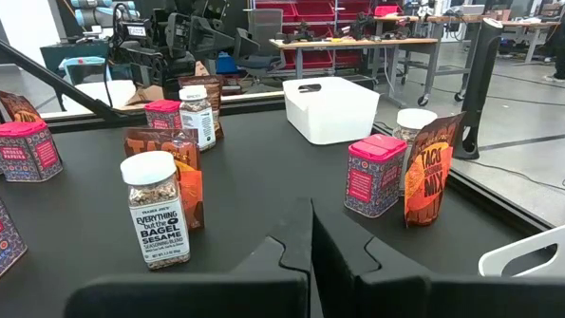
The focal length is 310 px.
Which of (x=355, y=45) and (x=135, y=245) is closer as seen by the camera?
(x=135, y=245)

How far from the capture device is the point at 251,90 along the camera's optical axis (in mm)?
4267

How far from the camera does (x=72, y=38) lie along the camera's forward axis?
3.112 metres

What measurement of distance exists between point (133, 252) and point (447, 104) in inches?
157.76

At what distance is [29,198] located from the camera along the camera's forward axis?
1.370 feet

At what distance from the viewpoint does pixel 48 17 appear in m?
3.347

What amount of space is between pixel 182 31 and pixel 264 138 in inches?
9.23

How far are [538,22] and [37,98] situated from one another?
20.492ft

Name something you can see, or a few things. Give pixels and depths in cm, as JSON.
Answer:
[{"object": "sachet", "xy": [433, 170], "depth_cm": 33.5}]

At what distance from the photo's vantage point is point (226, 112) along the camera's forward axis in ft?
2.421

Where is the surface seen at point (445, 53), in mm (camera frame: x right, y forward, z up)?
(2373, 4428, 1531)

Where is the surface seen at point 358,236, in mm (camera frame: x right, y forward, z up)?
(18, 74, -19)

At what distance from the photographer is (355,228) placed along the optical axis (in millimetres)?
79

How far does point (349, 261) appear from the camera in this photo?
0.206 feet

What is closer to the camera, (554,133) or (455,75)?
(554,133)

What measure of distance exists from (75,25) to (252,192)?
389.3cm

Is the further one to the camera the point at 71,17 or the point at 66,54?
the point at 71,17

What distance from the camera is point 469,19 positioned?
10.504 ft
